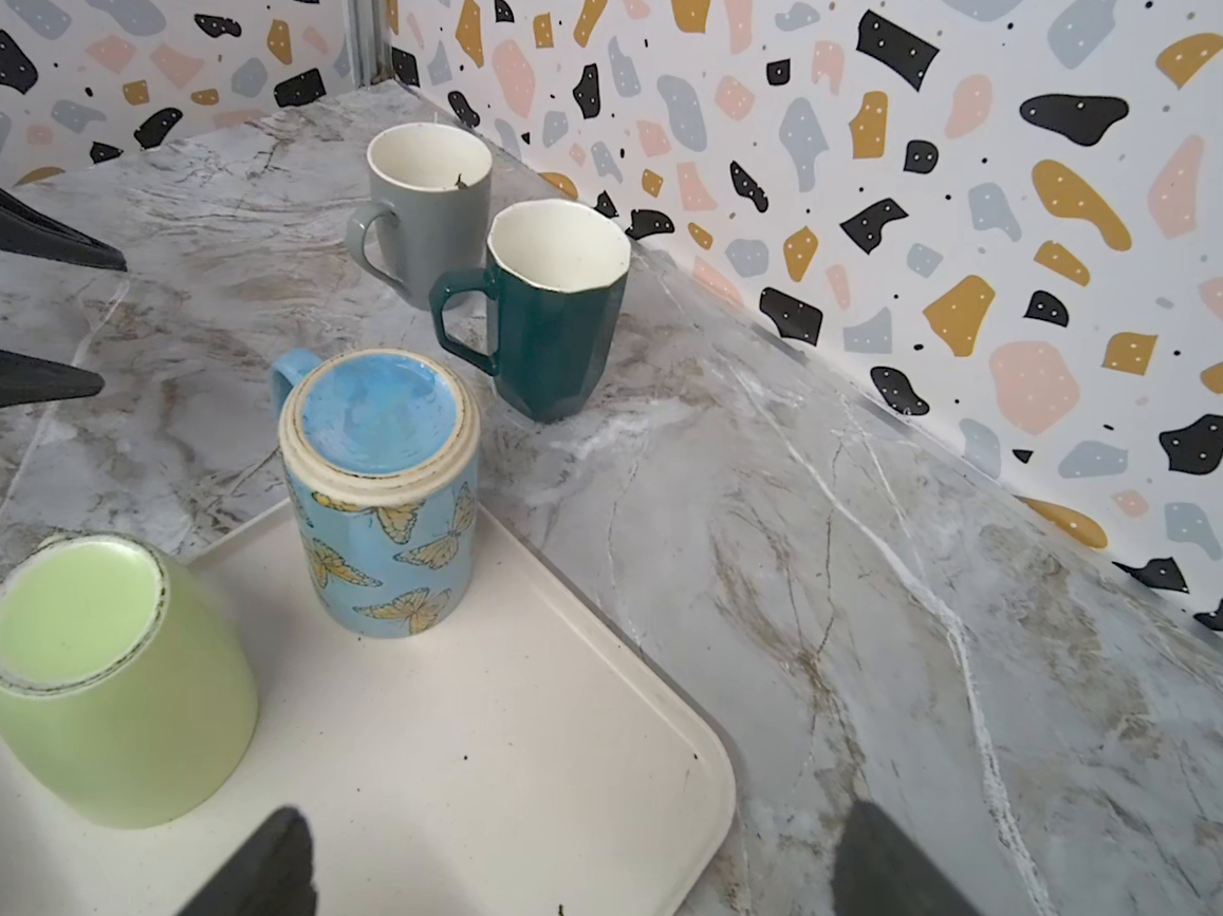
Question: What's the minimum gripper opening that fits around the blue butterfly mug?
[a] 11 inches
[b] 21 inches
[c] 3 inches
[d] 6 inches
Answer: c

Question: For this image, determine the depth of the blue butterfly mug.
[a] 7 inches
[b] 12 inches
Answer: b

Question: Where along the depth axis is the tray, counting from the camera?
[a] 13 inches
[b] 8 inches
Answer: a

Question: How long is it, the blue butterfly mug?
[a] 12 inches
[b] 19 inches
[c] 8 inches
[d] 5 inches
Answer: d

